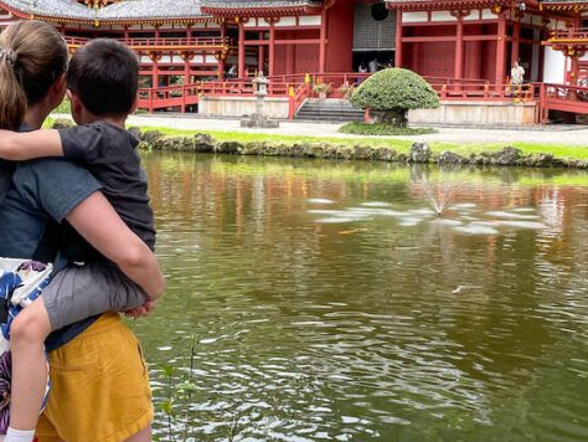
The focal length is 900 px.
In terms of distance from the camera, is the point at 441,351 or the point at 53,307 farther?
the point at 441,351

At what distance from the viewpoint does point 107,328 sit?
2.28m

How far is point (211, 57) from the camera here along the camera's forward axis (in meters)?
33.4

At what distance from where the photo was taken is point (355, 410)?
5.47 meters

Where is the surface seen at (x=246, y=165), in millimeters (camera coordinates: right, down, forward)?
(-1034, -1192, 19291)

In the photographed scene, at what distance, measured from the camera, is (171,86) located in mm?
32292

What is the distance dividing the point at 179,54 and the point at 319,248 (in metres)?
25.0

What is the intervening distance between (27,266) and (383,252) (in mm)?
8068

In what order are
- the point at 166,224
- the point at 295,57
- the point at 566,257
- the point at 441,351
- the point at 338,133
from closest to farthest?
the point at 441,351
the point at 566,257
the point at 166,224
the point at 338,133
the point at 295,57

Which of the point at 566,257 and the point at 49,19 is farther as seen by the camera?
the point at 49,19

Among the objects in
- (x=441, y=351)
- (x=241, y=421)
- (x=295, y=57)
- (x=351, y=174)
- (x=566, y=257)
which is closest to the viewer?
(x=241, y=421)

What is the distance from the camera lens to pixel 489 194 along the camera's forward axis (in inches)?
584

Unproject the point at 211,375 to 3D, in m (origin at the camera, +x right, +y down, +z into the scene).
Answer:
(-0.55, 1.03, 6.03)

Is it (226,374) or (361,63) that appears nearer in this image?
(226,374)

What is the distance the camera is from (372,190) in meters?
15.3

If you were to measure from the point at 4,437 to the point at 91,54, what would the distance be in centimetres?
100

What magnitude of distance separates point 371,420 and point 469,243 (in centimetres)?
558

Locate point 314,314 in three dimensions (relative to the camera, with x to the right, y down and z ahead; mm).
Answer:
(167, 780, 7575)

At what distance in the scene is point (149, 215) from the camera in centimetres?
234

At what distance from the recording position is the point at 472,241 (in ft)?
35.3

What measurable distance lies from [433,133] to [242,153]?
511cm

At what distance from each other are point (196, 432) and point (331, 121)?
22082 millimetres

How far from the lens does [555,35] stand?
88.2 feet
